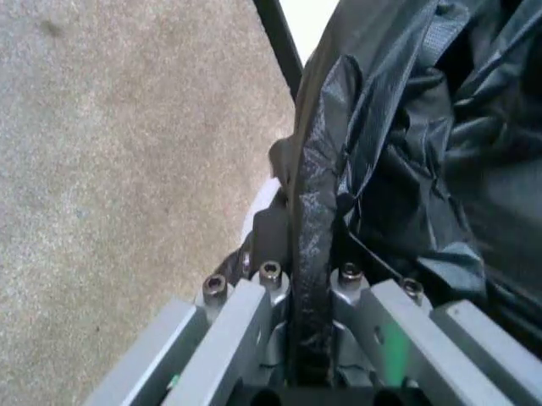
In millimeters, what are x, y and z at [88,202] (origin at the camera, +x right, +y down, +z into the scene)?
(-231, -3, 344)

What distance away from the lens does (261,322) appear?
0.079m

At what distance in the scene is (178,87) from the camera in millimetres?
428

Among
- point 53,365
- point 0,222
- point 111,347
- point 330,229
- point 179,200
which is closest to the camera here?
point 330,229

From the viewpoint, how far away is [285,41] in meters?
0.554

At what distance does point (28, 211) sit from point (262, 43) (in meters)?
0.442

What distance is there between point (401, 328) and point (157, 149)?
0.406 metres

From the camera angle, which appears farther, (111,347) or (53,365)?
(111,347)

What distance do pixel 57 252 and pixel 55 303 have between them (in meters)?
0.046

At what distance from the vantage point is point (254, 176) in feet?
1.854

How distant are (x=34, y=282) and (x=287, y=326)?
35.0 centimetres

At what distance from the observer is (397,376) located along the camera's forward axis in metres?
0.070

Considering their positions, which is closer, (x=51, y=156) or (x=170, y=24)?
(x=51, y=156)

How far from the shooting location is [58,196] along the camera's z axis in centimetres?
31.9

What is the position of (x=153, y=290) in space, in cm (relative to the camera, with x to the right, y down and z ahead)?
(-18.0, 9.9, 42.0)

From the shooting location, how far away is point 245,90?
534 millimetres

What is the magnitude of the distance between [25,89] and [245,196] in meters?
0.346

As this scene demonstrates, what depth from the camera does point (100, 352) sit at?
0.367 metres

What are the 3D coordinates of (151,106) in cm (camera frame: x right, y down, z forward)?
(-17.4, -10.8, 39.7)

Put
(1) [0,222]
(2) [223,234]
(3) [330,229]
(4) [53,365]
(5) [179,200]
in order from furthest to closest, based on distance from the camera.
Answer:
(2) [223,234], (5) [179,200], (4) [53,365], (1) [0,222], (3) [330,229]

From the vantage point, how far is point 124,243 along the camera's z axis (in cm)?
38.0

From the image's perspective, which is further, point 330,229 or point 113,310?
point 113,310
